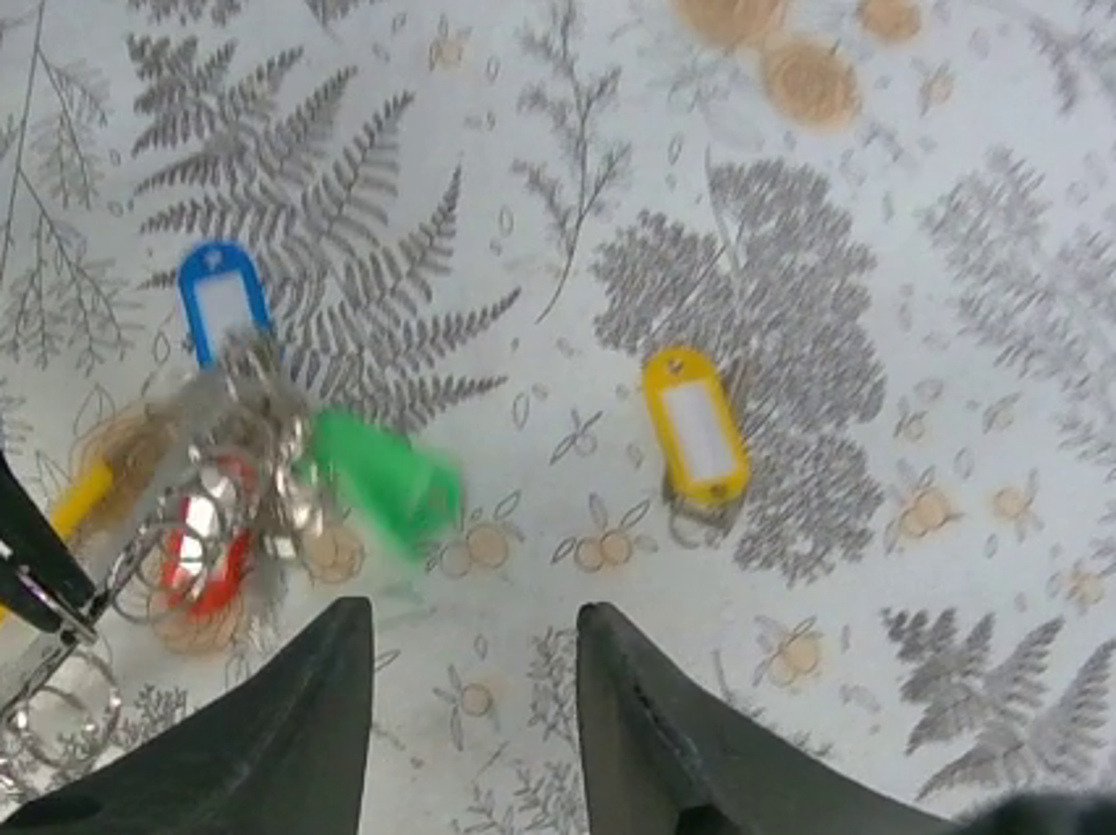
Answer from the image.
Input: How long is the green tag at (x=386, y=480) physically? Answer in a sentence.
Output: Physically, the green tag at (x=386, y=480) is about 4.9 centimeters in length.
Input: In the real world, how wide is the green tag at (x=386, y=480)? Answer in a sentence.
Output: To fit around the green tag at (x=386, y=480), the fingers should spread 2.5 centimeters.
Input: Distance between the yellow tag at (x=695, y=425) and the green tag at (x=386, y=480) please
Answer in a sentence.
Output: The yellow tag at (x=695, y=425) and the green tag at (x=386, y=480) sit about 9.1 centimeters from each other.
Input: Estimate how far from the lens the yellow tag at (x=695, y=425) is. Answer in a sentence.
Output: The estimated depth of the yellow tag at (x=695, y=425) from the camera is 29.7 centimeters.
